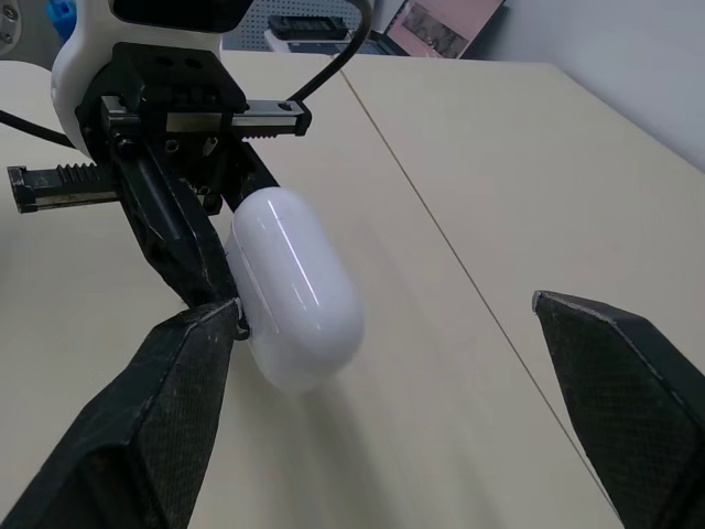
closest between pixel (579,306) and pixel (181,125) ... pixel (579,306)
